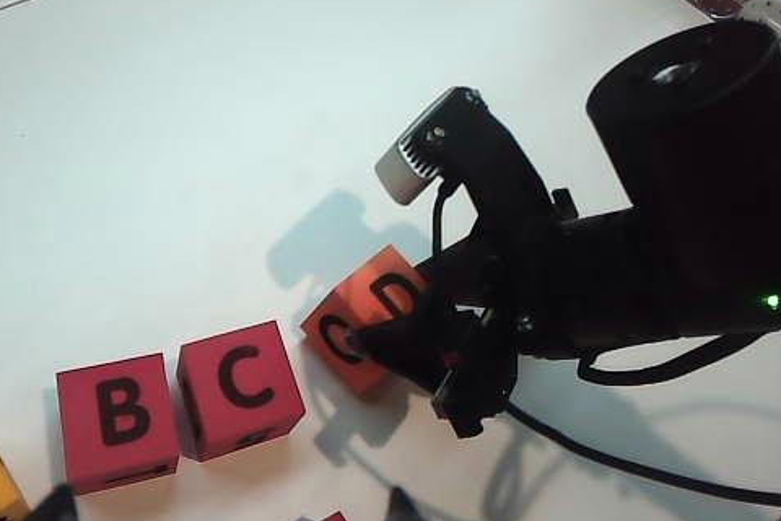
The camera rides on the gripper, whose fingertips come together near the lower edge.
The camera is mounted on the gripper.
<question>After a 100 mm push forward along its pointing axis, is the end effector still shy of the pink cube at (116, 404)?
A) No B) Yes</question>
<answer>B) Yes</answer>
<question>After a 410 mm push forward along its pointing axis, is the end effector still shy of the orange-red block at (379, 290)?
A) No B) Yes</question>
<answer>A) No</answer>
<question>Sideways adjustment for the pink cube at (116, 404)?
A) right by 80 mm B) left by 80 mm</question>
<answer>B) left by 80 mm</answer>
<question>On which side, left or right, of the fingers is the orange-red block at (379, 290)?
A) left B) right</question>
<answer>B) right</answer>
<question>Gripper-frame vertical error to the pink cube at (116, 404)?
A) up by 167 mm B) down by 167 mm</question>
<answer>B) down by 167 mm</answer>
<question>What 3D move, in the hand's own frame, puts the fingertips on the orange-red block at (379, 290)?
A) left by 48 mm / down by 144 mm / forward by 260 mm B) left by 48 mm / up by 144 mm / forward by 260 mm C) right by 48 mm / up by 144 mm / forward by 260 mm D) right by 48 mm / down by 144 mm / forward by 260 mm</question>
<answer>D) right by 48 mm / down by 144 mm / forward by 260 mm</answer>
